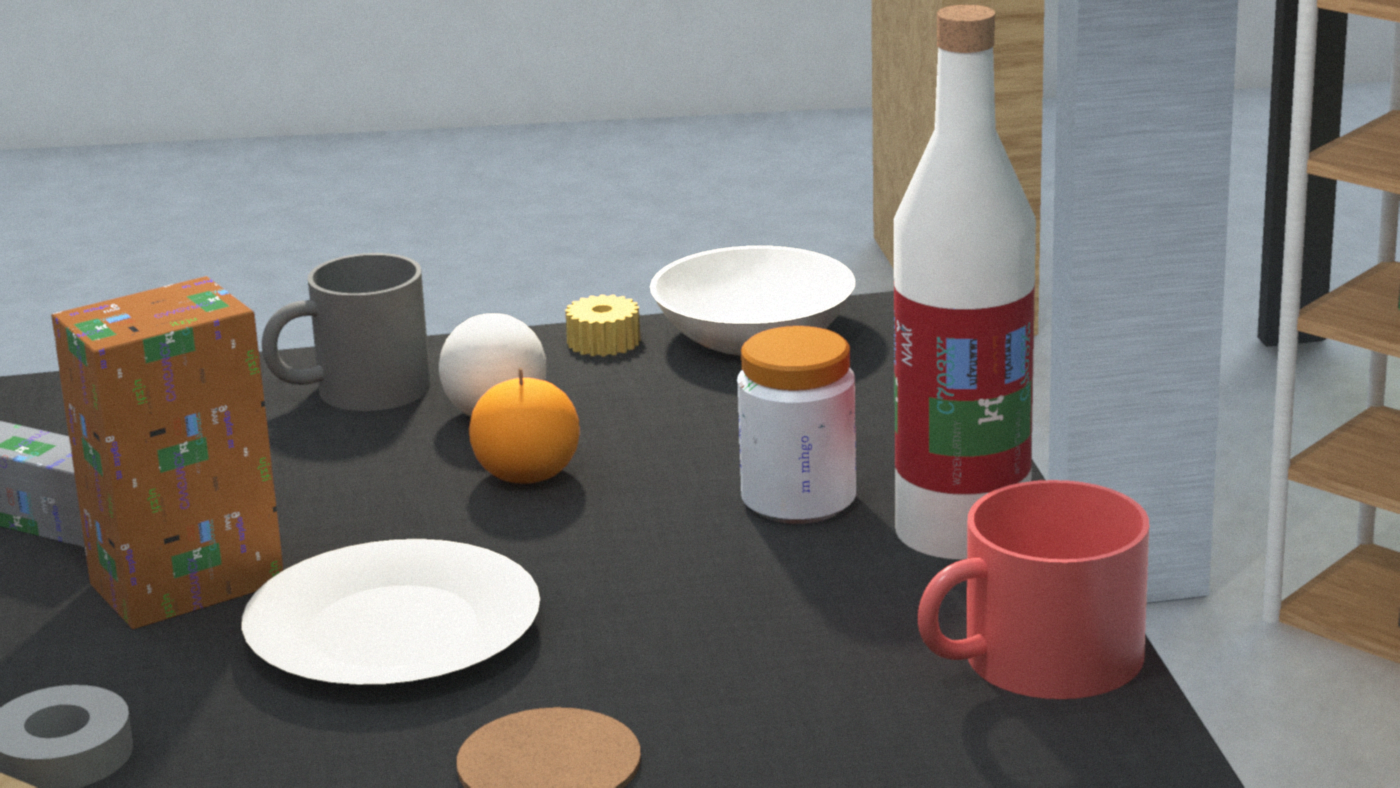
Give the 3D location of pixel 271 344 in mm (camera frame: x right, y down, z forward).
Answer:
(-267, -31, 1670)

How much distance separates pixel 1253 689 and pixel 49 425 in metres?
1.669

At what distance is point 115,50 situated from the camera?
15.614 feet

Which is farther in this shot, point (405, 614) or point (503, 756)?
point (405, 614)

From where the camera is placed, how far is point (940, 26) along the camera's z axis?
1389 millimetres

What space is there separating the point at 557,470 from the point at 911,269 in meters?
0.270

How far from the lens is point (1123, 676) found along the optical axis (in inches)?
53.19

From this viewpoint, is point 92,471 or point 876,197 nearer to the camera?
point 92,471

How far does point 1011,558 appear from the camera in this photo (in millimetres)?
1321

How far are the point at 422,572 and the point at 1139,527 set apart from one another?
15.49 inches

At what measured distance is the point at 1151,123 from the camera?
9.522 feet

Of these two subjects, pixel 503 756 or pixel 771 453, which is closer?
pixel 503 756

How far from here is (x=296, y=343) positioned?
396.0cm

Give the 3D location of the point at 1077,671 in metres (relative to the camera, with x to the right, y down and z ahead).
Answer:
(0.189, 0.139, 1.337)

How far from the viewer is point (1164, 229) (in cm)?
295.6

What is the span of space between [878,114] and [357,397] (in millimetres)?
2531

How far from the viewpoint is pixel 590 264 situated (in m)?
4.209
